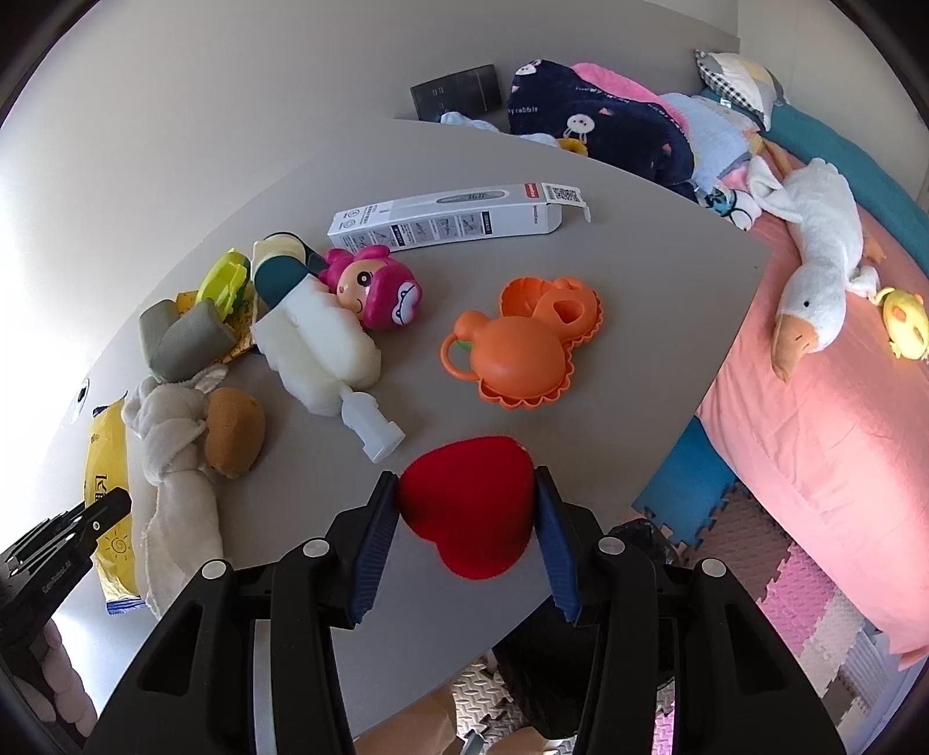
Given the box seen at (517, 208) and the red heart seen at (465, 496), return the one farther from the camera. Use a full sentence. Of the box seen at (517, 208) and the red heart seen at (465, 496), the camera is farther from the box.
